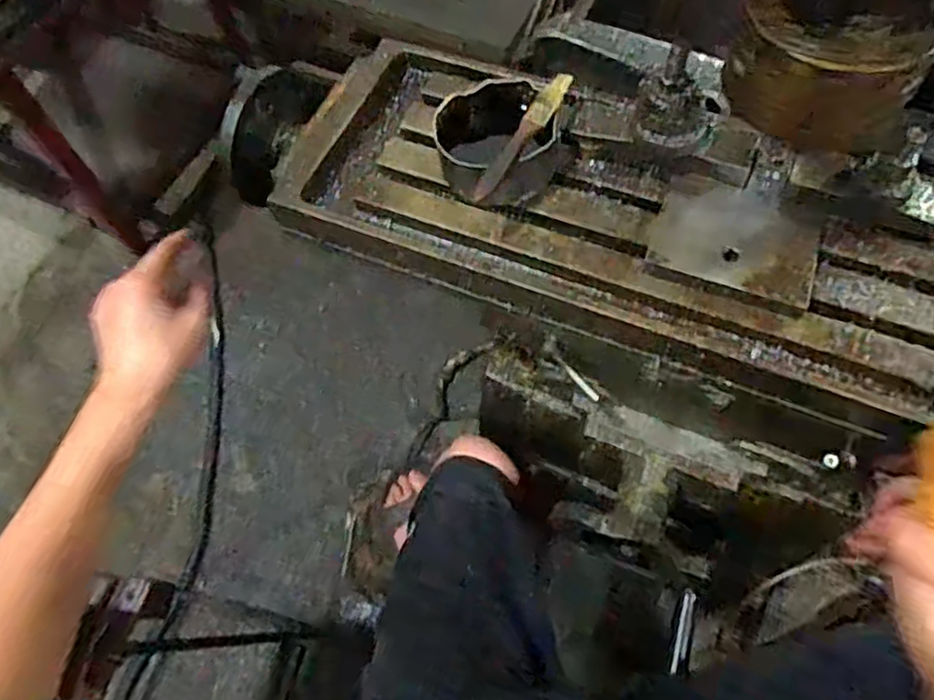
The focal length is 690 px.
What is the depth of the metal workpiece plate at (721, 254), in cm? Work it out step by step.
Edges: (651, 222), (815, 271)
Actual size across the view ~ 14.2 cm
Apparent size = sqrt((815 - 651)**2 + (271 - 222)**2) = 171 px
Depth = focal length * actual size / apparent size = 690 * 14.2 / 171 = 57.3 cm
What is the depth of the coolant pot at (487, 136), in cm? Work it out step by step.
Edges: (433, 142), (563, 142)
Actual size across the view ~ 11.8 cm
Apparent size = 563 - 433 = 130 px
Depth = focal length * actual size / apparent size = 690 * 11.8 / 130 = 62.6 cm
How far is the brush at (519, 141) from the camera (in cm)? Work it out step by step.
Edges: (568, 74), (477, 204)
Actual size across the view ~ 13.5 cm
Apparent size = sqrt((568 - 477)**2 + (204 - 74)**2) = 159 px
Depth = focal length * actual size / apparent size = 690 * 13.5 / 159 = 58.6 cm
